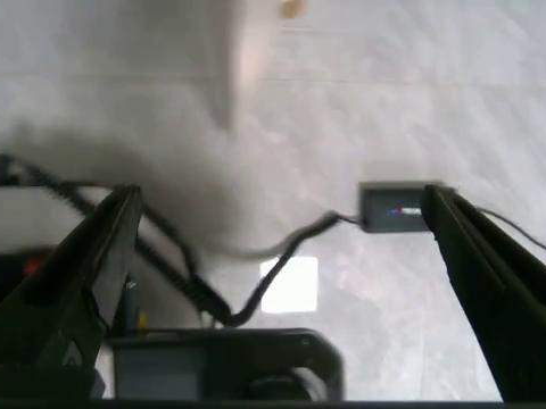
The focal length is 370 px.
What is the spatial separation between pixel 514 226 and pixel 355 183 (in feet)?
1.382

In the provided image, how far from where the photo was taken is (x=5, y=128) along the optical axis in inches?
29.28

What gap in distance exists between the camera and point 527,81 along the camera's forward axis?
35.47 inches

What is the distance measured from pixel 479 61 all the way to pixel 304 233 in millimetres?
579

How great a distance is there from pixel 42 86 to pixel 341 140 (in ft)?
2.153

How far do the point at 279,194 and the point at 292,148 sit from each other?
0.363 feet

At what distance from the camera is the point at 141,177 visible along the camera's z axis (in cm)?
78.4

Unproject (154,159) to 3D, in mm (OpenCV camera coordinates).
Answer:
(-253, -96, 778)

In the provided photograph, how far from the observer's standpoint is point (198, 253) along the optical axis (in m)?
0.846

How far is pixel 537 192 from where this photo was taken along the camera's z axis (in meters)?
0.931

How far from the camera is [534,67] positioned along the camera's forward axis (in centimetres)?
90.1

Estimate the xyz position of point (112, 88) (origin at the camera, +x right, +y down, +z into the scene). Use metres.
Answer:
(-0.337, -0.245, 0.758)

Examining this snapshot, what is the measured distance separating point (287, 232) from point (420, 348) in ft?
1.438

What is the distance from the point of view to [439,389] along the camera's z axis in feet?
3.027

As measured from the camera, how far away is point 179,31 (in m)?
0.766

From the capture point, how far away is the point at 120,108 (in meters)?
0.761

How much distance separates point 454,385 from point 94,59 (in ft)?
3.704

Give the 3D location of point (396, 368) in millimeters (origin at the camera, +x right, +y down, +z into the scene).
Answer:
(305, 408, 923)
